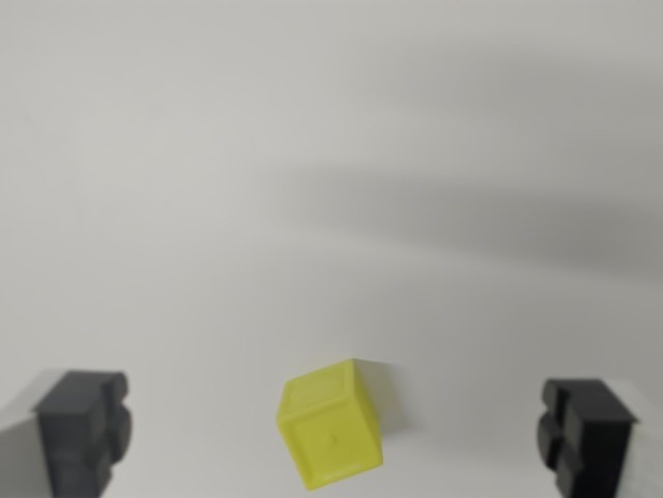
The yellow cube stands 5 cm high.
